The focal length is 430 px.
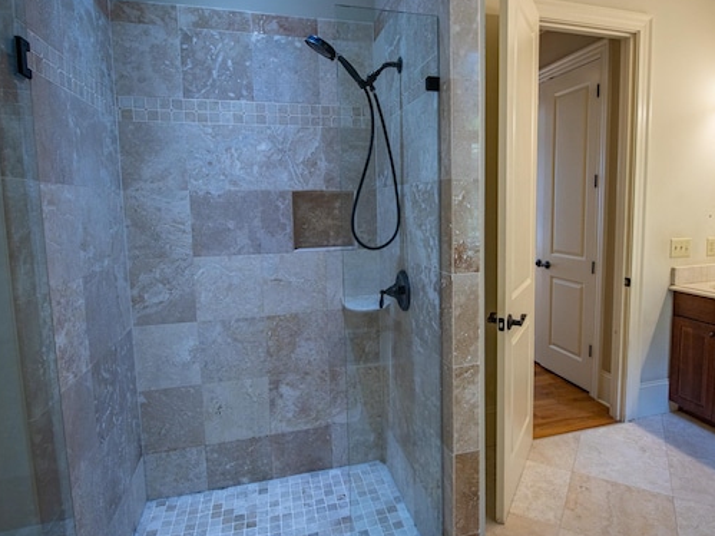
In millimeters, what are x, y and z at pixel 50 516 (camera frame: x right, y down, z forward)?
(-891, 727, 1349)

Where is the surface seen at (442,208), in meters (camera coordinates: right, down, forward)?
(0.30, -0.21, 1.46)

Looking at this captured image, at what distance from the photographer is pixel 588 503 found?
1.93m

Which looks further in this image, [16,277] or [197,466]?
[197,466]

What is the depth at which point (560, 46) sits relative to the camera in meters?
3.02

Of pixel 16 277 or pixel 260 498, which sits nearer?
pixel 16 277

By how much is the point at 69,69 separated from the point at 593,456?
9.73 ft

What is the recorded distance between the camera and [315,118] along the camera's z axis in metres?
2.16

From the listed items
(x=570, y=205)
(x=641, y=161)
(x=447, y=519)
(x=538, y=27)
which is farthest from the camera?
(x=570, y=205)

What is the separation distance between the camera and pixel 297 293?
2249mm

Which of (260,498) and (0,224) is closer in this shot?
(0,224)

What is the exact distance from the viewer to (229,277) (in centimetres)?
217

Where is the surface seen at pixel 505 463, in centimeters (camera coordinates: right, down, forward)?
(64, 85, 182)

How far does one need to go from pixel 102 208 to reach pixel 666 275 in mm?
3102

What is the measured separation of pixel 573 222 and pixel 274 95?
229cm

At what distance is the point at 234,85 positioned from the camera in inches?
81.8

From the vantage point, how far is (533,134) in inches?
78.1

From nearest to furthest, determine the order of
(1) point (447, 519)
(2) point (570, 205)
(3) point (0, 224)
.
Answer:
(3) point (0, 224) → (1) point (447, 519) → (2) point (570, 205)

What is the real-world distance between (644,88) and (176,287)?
2806 millimetres

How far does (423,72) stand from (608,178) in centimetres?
180

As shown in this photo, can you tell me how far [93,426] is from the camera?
1.60 m

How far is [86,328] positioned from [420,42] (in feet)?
5.14

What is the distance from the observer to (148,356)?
2.13m
